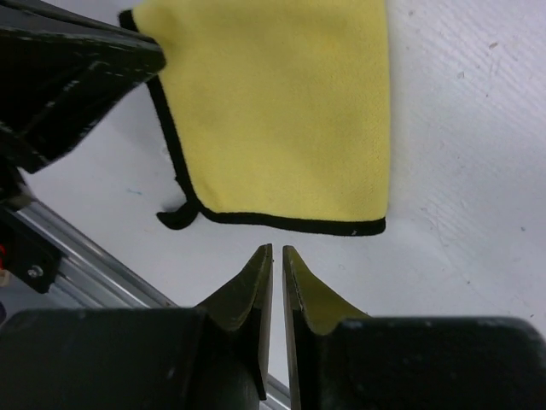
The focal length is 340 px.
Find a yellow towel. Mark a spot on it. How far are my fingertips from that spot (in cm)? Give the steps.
Where the fingertips would meet: at (276, 250), depth ≈ 14.9 cm
Yellow towel: at (275, 113), depth ≈ 20.6 cm
Ahead = object depth - fingertip depth = 20.6 - 14.9 = 5.7 cm
Right of the fingertips ≈ -0.1 cm
Down from the fingertips ≈ -7.8 cm
Straight-line distance = √(ahead² + right² + down²) = √(5.7² + (-0.1)² + (-7.8)²) = 9.7 cm
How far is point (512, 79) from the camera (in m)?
0.17
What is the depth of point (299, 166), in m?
0.21
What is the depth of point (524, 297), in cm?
21.9
